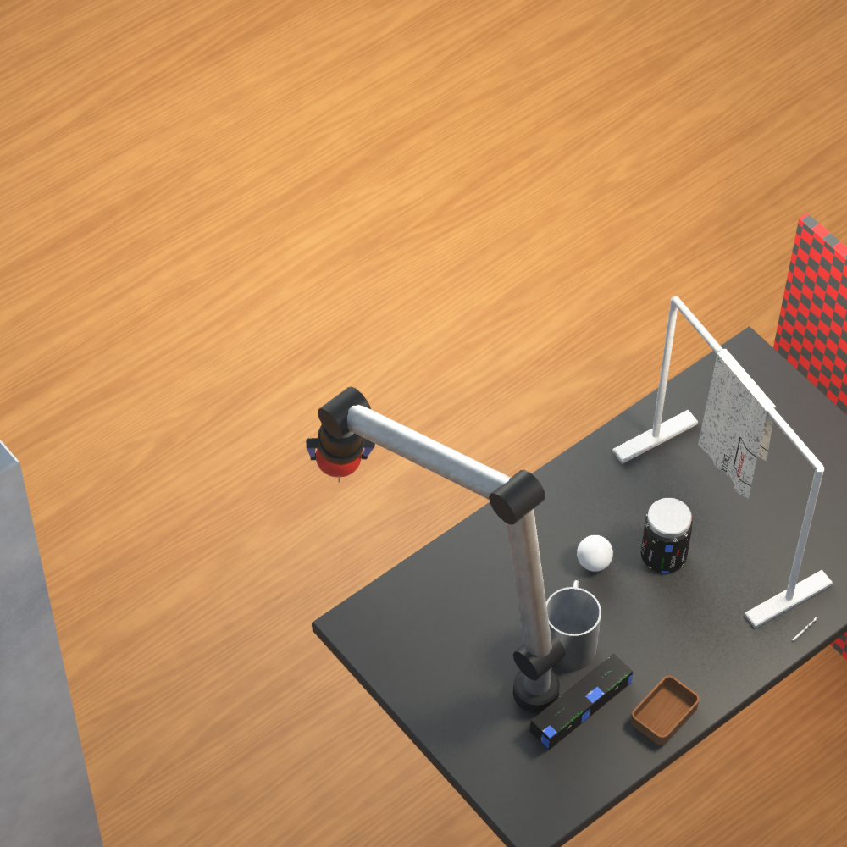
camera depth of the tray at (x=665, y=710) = 4.1m
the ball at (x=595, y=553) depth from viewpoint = 4.2m
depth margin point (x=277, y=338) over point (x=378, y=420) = 1.7m
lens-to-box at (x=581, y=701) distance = 4.1m
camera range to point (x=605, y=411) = 5.5m
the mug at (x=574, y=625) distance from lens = 4.2m
